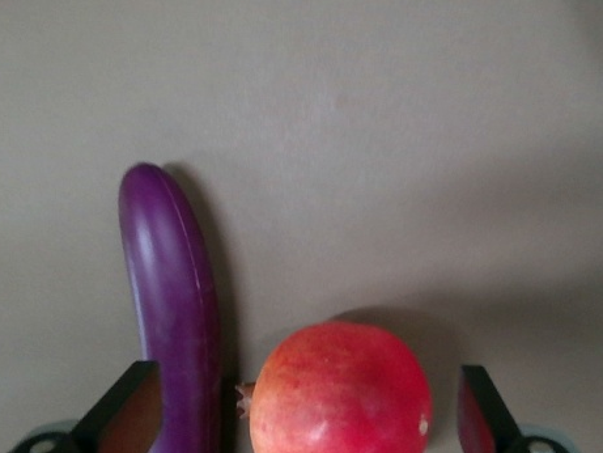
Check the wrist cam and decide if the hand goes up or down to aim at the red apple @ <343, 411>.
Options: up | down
down

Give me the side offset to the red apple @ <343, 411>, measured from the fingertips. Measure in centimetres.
Right 1.0 centimetres.

